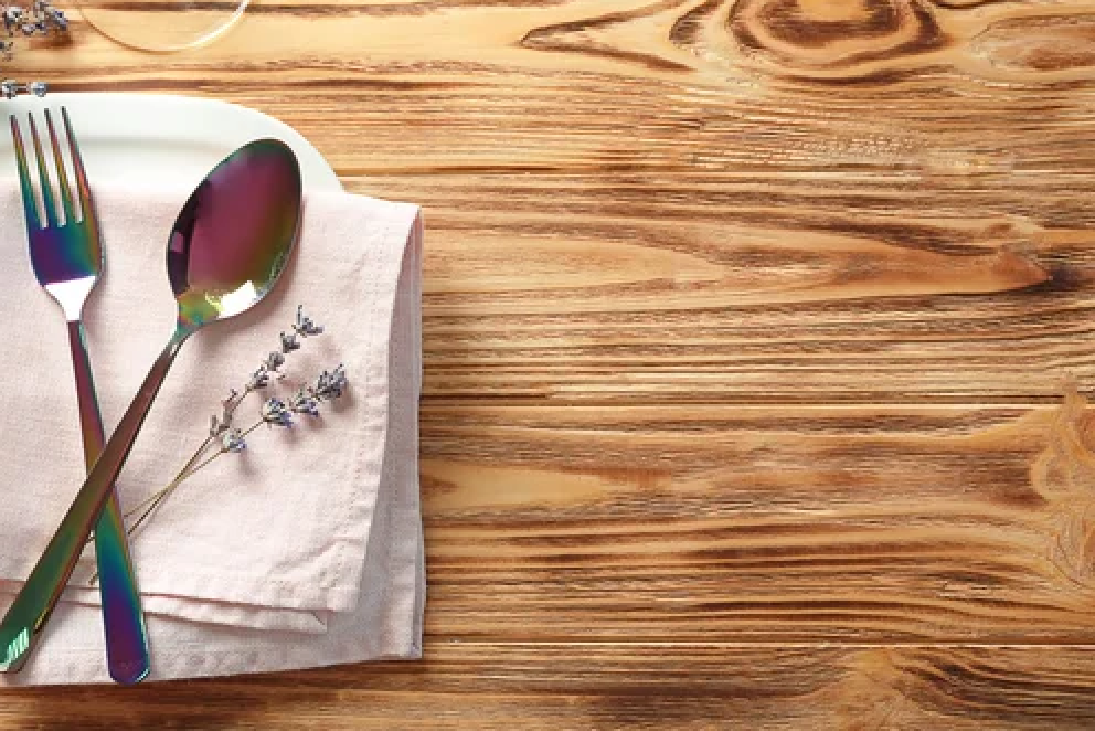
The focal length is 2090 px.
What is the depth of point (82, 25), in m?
0.78
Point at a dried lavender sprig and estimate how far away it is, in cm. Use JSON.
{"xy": [266, 414], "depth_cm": 71.9}
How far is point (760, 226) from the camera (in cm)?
77.6
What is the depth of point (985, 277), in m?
0.78
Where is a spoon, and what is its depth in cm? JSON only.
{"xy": [206, 290], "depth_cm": 72.9}
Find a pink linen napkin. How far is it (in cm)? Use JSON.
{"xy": [246, 511], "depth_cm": 72.4}
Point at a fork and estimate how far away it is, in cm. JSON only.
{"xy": [71, 288], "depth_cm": 73.3}
